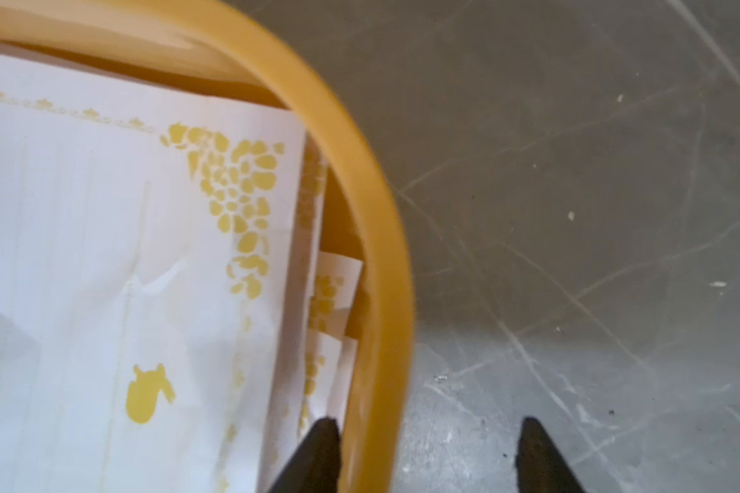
Prompt: What left-right shift would put the TCP in line with the paper located at 56,274? (in cm)
Response: It's 9.5 cm left.

Prompt: How far forward along the gripper's pointing direction does the paper located at 56,274 sit relative to the gripper's fingertips? (in cm)
Response: Roughly 2.8 cm.

